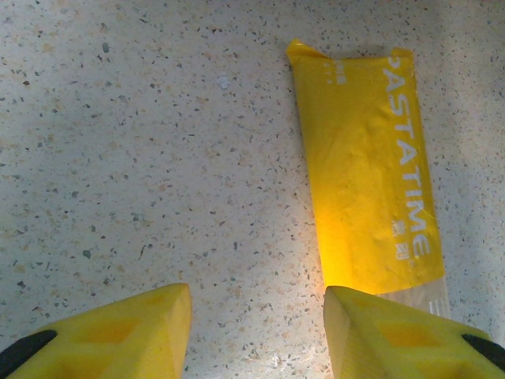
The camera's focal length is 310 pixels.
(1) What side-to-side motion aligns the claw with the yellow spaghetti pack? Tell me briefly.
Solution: Probably 65 mm right.
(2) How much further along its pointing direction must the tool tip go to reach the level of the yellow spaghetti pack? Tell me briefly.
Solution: About 90 mm along the axis.
